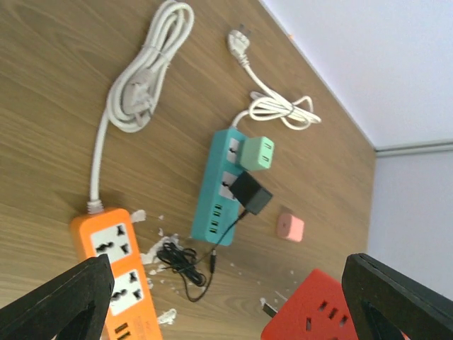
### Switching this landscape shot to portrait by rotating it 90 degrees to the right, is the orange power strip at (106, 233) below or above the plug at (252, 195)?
above

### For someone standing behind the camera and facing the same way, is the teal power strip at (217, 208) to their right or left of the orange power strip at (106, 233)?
right

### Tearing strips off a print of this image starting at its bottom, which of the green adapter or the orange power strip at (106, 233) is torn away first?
the orange power strip

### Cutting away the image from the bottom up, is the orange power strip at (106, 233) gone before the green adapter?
yes

